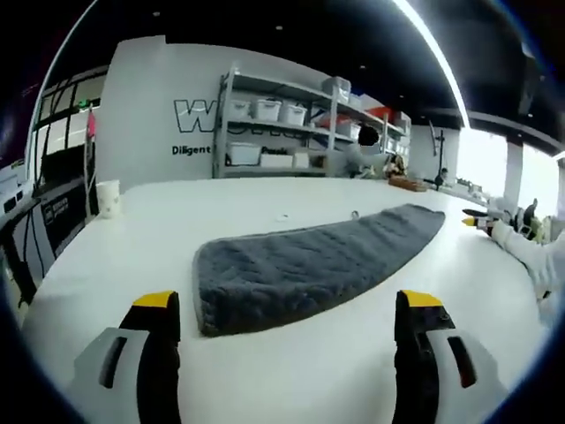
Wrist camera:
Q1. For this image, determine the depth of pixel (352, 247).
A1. 26.8 centimeters

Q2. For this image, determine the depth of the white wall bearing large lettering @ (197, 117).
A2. 204.0 centimeters

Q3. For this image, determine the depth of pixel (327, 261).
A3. 22.7 centimeters

